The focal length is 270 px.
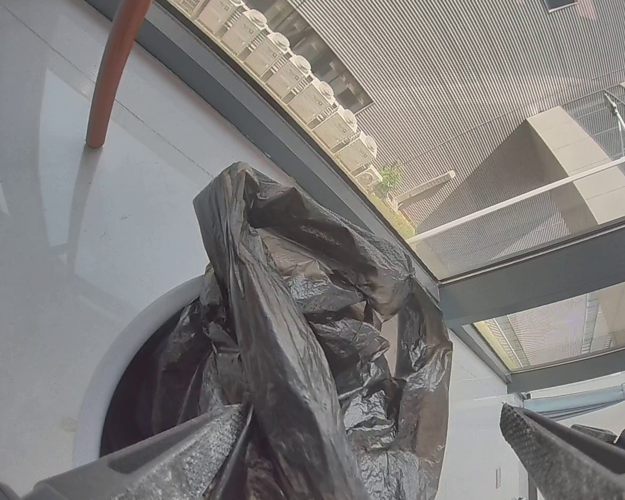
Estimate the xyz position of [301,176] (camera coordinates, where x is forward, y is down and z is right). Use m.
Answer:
(0.577, -0.157, -0.026)

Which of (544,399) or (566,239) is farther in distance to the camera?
(544,399)

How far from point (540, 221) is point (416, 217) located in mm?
375

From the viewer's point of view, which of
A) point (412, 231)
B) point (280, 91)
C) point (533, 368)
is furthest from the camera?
point (533, 368)

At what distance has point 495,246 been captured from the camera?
72.1 cm

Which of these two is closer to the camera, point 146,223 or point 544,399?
point 146,223

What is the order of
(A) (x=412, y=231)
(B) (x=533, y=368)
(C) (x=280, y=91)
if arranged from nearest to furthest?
(C) (x=280, y=91)
(A) (x=412, y=231)
(B) (x=533, y=368)

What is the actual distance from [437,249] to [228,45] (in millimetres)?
761

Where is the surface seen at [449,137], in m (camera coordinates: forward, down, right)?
(0.521, -0.254, 0.289)

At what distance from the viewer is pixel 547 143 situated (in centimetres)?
45.2

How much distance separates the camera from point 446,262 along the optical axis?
32.48 inches

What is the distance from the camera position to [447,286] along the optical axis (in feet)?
2.875

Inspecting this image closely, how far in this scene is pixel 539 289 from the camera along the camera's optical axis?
621mm

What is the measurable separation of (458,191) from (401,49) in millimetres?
364

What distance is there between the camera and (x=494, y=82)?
16.04 inches

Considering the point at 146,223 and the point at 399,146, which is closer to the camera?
the point at 146,223

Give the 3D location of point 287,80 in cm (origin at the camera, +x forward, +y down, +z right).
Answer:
(50.9, -34.1, -6.0)

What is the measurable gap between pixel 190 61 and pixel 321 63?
0.786 ft

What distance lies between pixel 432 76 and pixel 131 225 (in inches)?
21.91

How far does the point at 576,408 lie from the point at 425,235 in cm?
251.3

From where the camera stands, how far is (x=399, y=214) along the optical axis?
71.2cm

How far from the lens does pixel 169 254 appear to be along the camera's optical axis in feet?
1.176

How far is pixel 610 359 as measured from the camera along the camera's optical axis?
1.032m
